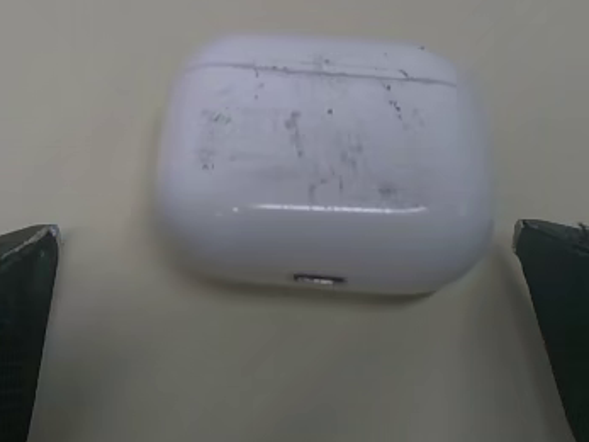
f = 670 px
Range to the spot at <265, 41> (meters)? Maybe 0.103 m.
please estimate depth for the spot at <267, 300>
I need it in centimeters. About 10.1 cm.
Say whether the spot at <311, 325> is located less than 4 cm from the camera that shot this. no
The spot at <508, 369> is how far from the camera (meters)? Looks like 0.100 m.
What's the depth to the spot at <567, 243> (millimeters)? It's 87 mm away.
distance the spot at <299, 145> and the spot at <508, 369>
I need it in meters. Roughly 0.045 m in a straight line.
